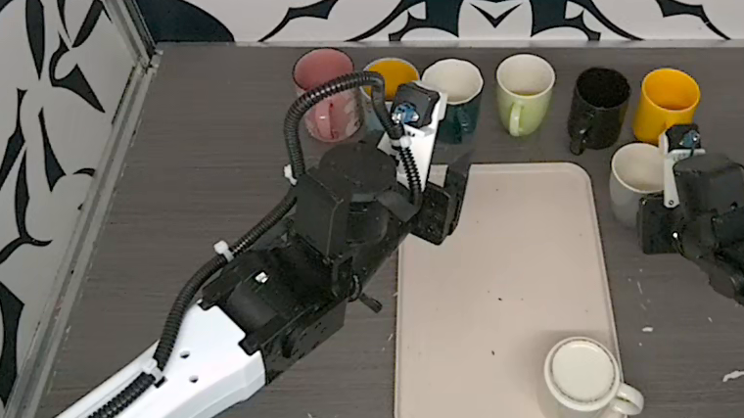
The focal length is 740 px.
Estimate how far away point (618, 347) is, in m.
0.894
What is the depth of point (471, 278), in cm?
95.9
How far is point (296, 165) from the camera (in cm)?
52.4
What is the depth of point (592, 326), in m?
0.912
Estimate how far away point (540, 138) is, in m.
1.112
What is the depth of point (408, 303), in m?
0.944
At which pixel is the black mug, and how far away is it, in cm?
(598, 103), 104.1 cm
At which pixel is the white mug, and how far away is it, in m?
(584, 384), 0.800 m
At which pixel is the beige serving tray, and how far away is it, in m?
(479, 316), 0.932 m
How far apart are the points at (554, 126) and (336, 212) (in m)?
0.650
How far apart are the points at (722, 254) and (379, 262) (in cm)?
32.7
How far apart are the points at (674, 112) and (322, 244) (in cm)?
64.9
